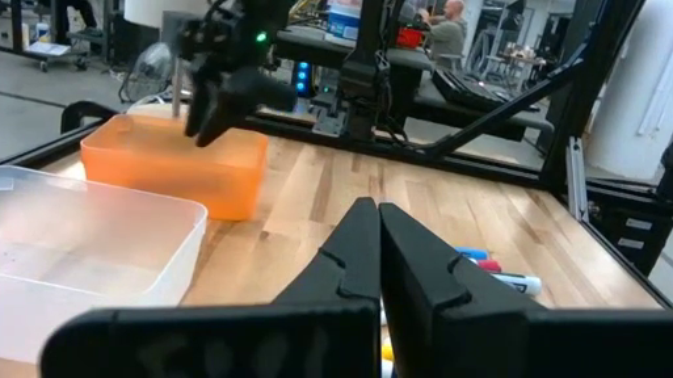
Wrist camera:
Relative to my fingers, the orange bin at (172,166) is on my left.
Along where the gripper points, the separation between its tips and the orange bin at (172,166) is 11.4 inches.
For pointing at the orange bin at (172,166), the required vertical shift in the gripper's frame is down.
